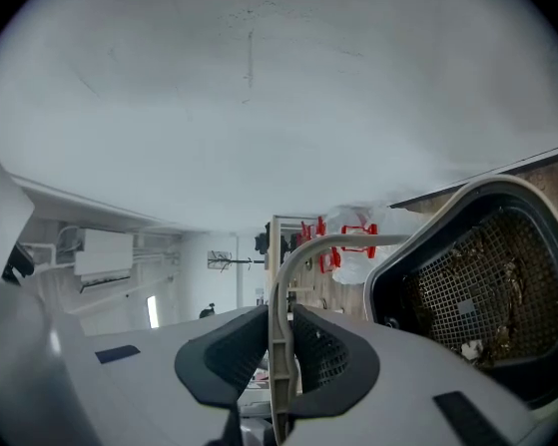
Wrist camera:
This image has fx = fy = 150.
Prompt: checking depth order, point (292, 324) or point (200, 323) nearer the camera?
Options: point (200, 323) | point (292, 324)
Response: point (200, 323)

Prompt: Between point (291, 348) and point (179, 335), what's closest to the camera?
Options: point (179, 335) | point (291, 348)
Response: point (179, 335)

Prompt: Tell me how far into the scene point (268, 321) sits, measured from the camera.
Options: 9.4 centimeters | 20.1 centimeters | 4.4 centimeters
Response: 9.4 centimeters

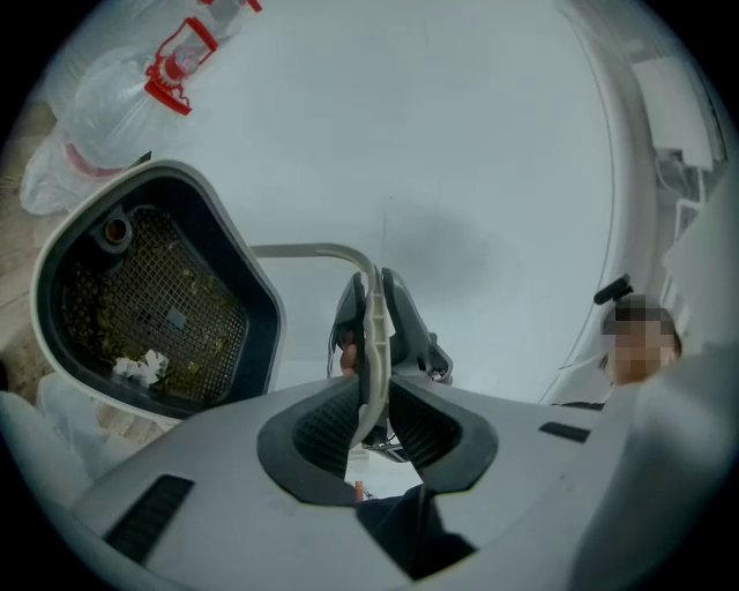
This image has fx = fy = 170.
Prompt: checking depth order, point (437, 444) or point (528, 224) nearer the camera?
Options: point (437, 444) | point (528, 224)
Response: point (437, 444)

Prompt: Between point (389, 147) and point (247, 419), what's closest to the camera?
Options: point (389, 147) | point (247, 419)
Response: point (247, 419)

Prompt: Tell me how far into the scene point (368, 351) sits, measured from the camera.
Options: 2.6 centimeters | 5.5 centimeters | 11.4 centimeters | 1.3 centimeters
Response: 11.4 centimeters

